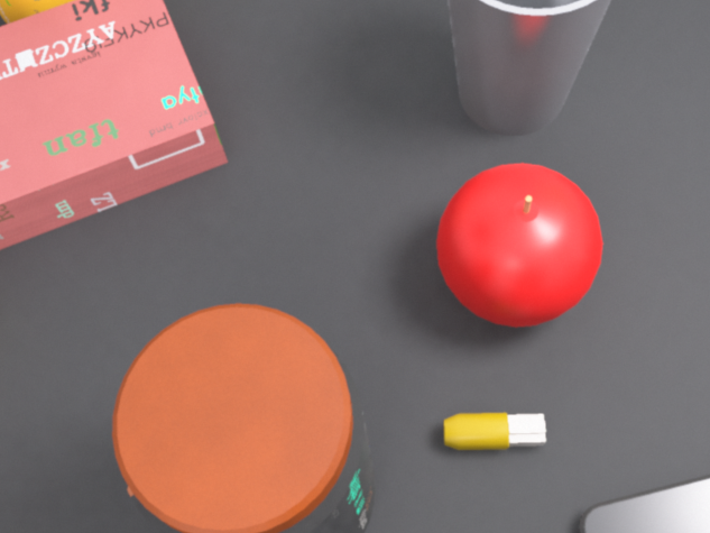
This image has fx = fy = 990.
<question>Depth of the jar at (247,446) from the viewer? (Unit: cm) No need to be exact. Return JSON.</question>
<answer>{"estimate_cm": 30}</answer>
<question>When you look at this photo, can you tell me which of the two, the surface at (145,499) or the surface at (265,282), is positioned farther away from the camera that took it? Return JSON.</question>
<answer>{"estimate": "surface at (265,282)"}</answer>
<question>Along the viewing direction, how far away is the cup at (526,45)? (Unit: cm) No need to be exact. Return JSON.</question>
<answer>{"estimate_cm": 40}</answer>
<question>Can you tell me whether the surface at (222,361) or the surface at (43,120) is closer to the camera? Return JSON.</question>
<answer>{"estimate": "surface at (222,361)"}</answer>
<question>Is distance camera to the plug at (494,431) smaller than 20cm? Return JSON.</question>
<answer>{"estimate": false}</answer>
